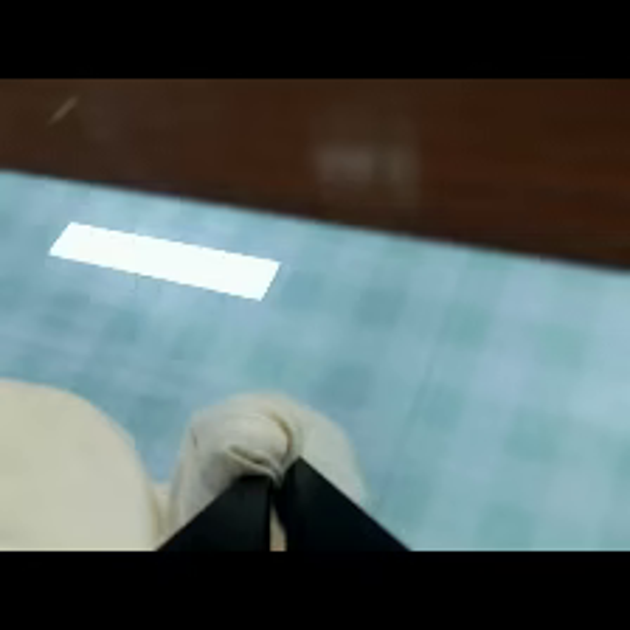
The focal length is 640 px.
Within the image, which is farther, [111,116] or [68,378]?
[111,116]

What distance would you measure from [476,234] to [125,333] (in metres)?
0.349

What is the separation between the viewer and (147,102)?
81.7 centimetres

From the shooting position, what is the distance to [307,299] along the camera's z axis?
608 millimetres

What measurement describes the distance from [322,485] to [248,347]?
0.425m

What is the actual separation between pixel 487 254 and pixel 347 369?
0.565ft

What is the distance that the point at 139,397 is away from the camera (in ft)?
1.910

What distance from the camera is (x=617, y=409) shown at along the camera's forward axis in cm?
49.1

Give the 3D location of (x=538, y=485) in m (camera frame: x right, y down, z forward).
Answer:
(0.193, 0.098, 0.470)

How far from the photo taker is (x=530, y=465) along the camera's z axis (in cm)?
47.9

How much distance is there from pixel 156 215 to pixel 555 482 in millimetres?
482

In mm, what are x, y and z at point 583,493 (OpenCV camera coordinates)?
(222, 102, 463)

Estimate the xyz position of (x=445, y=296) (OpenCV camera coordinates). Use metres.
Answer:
(0.154, -0.049, 0.577)

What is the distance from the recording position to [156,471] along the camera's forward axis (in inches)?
21.25

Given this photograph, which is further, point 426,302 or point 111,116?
point 111,116

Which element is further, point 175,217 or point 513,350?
point 175,217

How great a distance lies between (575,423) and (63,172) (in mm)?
621

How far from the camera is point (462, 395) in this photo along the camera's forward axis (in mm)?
523

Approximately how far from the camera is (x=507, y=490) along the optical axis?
47.2cm

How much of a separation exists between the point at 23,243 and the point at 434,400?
0.493m

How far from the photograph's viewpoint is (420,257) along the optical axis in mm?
606
